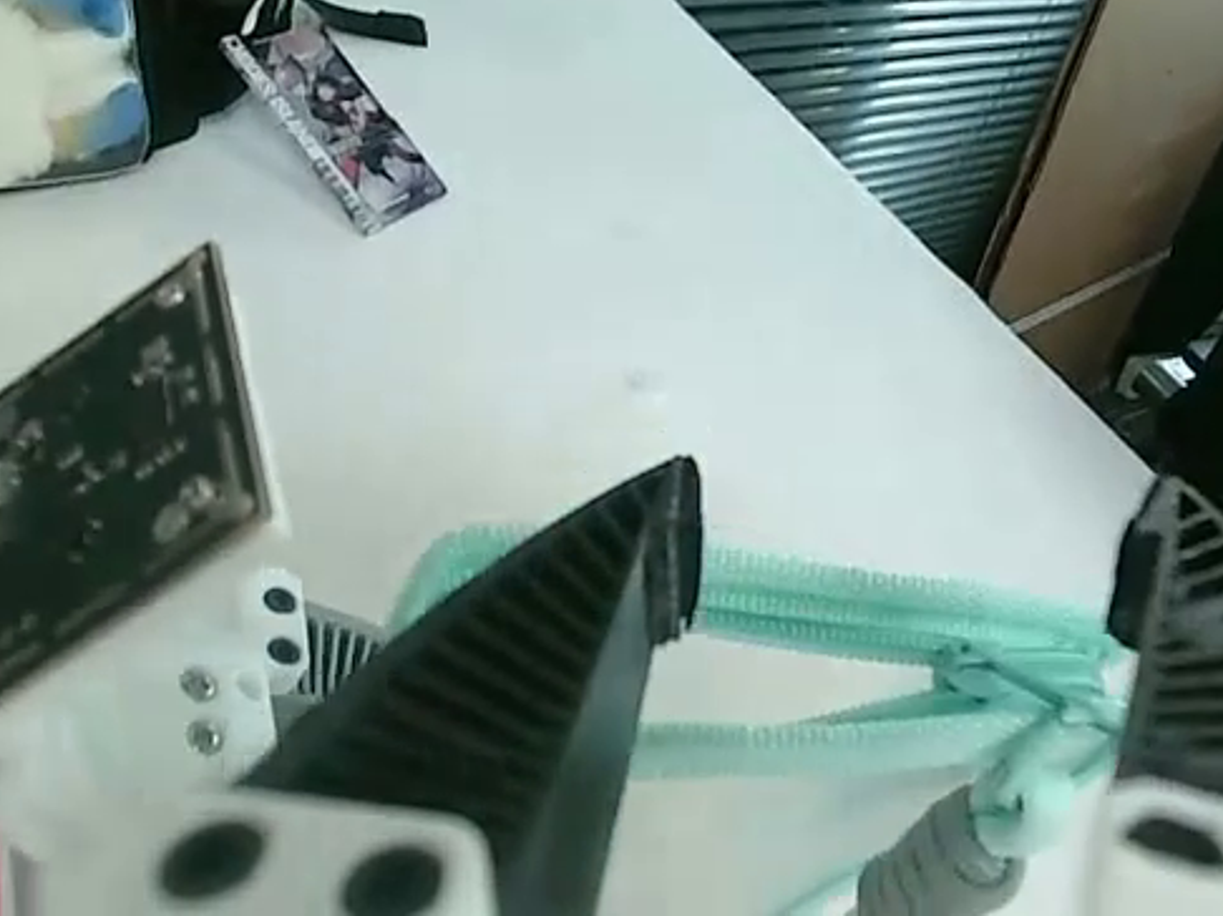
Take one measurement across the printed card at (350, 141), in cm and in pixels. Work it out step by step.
Physical span ~ 9.7 cm
Endpoints: (272, 36), (406, 216)
Span in pixels = sqrt((406 - 272)**2 + (216 - 36)**2) = 224 px
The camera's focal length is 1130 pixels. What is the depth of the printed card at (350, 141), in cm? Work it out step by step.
Distance = focal length * physical span / span in pixels = 1130 * 9.7 / 224 = 48.9 cm
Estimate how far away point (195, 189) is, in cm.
48.1
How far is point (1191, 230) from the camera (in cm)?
153.7
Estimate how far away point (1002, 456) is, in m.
0.512
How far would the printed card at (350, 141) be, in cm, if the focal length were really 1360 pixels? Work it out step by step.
Distance = focal length * physical span / span in pixels = 1360 * 9.7 / 224 = 58.9 cm
